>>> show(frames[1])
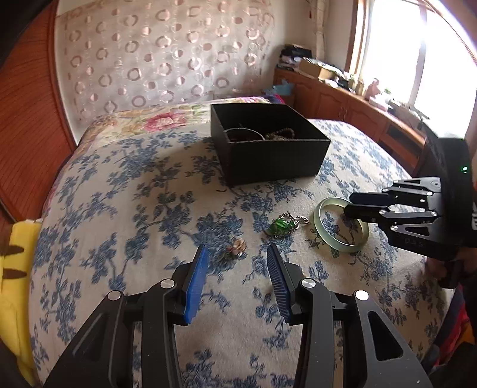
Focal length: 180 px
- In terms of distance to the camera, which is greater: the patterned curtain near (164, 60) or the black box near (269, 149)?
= patterned curtain
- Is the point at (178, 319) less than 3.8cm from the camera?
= no
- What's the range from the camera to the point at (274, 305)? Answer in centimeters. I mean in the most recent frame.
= 12.5
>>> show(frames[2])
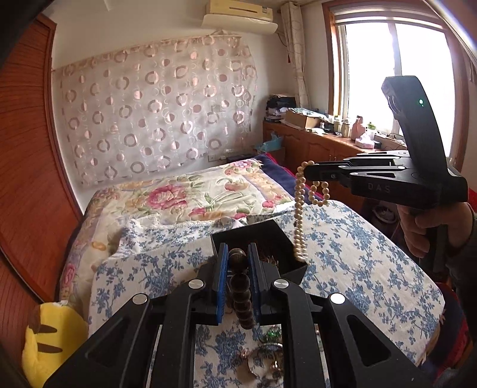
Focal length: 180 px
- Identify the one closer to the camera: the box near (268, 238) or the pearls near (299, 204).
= pearls
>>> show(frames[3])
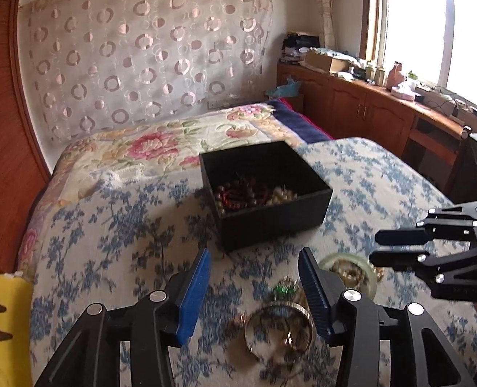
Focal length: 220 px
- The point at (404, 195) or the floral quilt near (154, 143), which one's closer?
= point at (404, 195)
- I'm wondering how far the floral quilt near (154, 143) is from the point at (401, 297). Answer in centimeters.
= 116.7
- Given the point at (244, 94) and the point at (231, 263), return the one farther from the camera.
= point at (244, 94)
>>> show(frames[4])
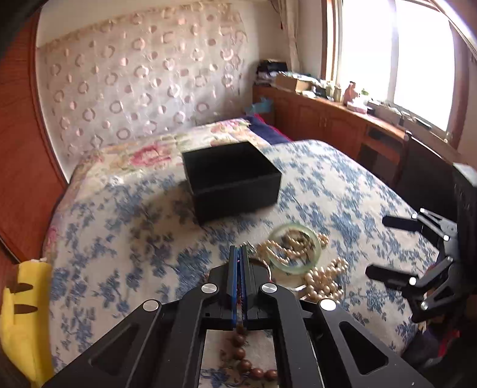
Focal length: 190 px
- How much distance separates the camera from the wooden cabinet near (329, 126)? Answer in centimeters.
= 134.7
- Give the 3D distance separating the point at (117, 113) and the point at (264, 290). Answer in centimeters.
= 214.2
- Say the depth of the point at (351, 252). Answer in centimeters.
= 21.7
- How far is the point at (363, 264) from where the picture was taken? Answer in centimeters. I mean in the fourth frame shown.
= 20.0
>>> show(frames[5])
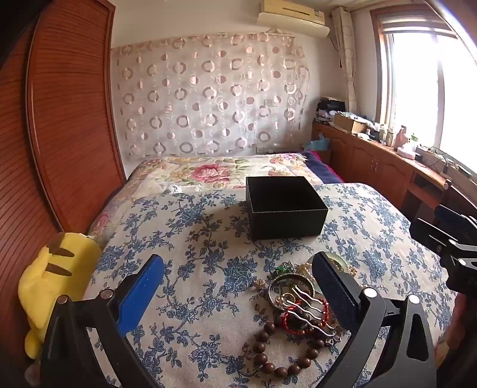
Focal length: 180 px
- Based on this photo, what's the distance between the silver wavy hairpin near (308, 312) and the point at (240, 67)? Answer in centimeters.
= 219.2
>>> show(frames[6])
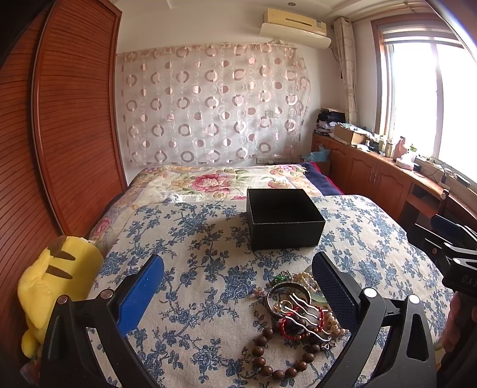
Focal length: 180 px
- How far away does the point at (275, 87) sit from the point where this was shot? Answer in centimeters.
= 180.6
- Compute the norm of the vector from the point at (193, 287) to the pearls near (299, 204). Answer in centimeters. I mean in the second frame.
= 17.4
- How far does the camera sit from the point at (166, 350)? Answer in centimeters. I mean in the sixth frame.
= 15.1
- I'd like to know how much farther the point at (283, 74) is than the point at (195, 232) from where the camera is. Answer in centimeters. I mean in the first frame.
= 152.3
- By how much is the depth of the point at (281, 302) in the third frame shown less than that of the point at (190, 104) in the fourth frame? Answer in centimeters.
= 170.3
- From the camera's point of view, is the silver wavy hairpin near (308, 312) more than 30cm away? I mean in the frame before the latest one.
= no
